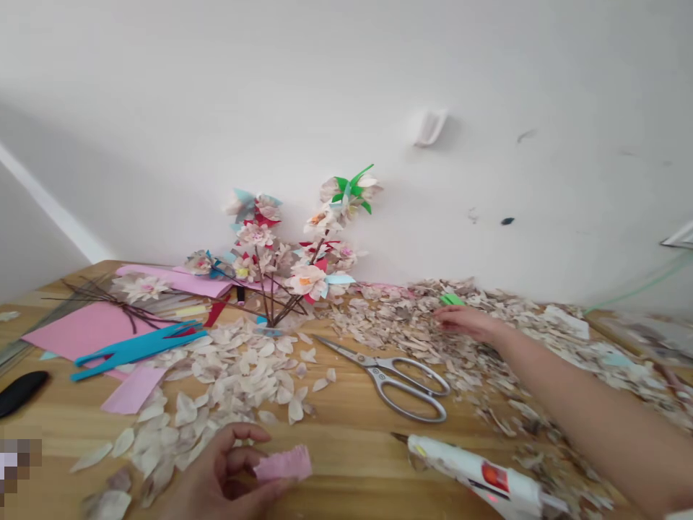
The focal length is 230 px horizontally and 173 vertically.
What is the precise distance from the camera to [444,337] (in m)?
0.463

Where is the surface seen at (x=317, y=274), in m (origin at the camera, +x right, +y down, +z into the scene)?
(-0.047, 0.030, 0.360)

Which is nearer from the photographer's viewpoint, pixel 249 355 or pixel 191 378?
pixel 191 378

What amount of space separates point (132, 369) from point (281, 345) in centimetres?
20.0

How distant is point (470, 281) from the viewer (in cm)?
60.3

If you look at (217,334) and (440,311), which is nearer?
(217,334)

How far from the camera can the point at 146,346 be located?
297mm

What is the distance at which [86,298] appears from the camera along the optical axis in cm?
38.2

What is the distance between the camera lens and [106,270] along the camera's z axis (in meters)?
0.469

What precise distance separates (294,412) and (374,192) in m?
0.416

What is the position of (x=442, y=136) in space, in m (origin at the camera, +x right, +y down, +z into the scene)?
(0.154, -0.266, 0.393)

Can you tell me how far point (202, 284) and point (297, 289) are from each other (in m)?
0.243

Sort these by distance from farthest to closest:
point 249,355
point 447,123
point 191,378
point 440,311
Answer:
point 440,311 → point 447,123 → point 249,355 → point 191,378

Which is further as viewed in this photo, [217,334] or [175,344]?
[217,334]

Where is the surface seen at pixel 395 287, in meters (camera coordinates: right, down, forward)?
(0.120, 0.093, 0.594)

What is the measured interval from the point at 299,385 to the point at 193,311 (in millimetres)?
260

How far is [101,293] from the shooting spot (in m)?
0.390

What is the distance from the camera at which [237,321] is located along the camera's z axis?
0.398m

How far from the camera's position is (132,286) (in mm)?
360

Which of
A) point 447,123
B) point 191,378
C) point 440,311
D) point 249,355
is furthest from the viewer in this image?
point 440,311

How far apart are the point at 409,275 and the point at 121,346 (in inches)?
22.64

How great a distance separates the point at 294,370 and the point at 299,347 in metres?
0.045

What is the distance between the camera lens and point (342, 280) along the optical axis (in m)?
0.356
